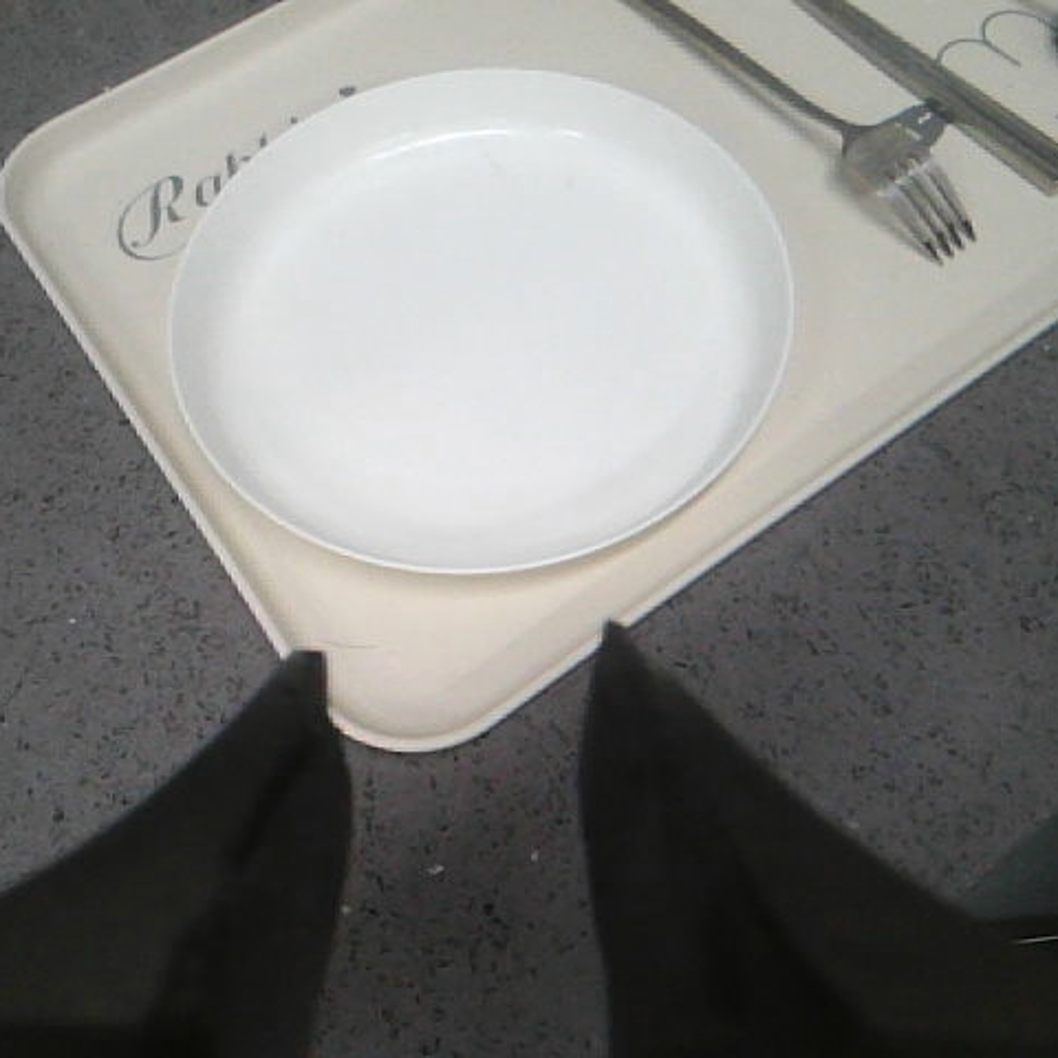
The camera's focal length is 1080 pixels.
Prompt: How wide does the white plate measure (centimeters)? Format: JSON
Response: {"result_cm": 18.4}

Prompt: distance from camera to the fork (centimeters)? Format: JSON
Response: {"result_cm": 33.8}

